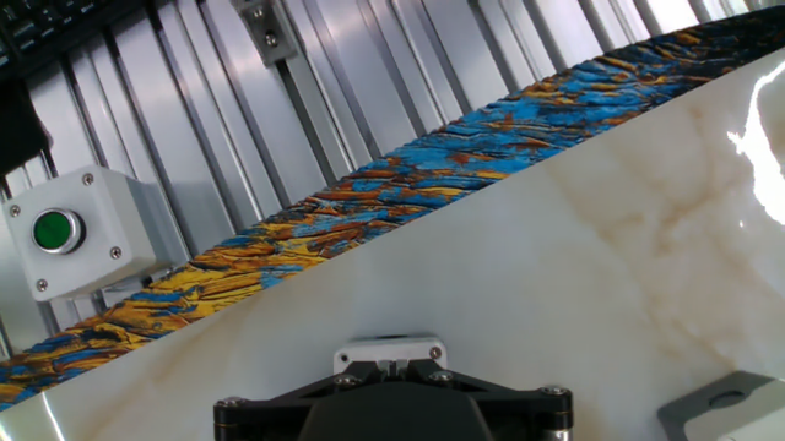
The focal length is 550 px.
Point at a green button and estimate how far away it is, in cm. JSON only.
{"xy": [53, 232], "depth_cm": 35.1}
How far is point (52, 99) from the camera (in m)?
0.447
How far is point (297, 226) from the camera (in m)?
0.430
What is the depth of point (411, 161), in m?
0.433
